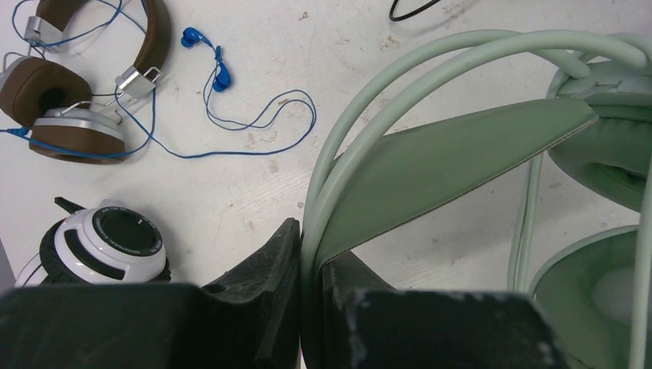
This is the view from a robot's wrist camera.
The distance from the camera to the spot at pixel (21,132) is 359 mm.
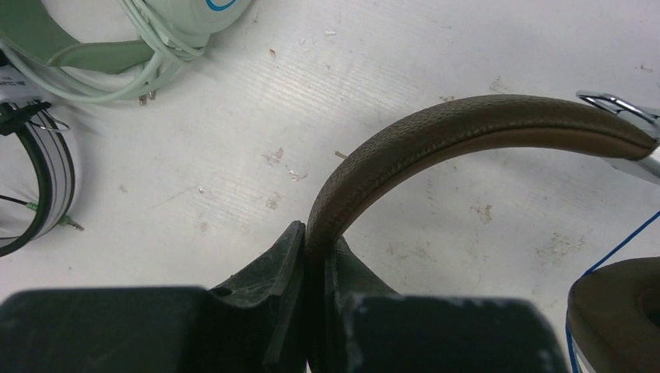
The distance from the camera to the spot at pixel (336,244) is 110 mm.
